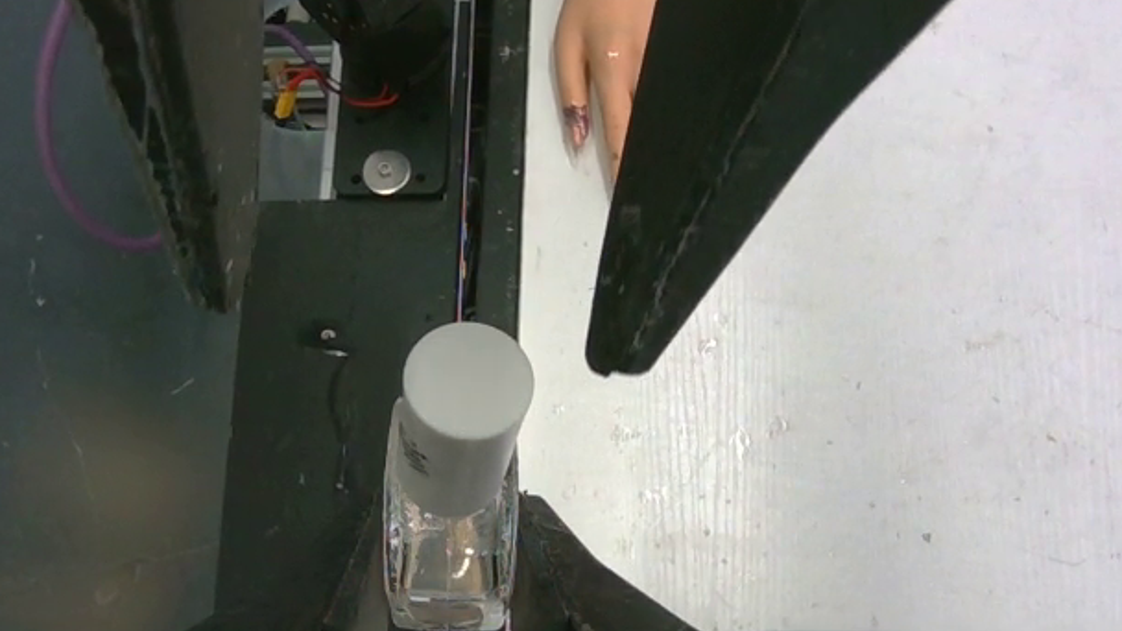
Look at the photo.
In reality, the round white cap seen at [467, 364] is 0.5 inches wide.
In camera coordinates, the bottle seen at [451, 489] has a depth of 4.2 inches.
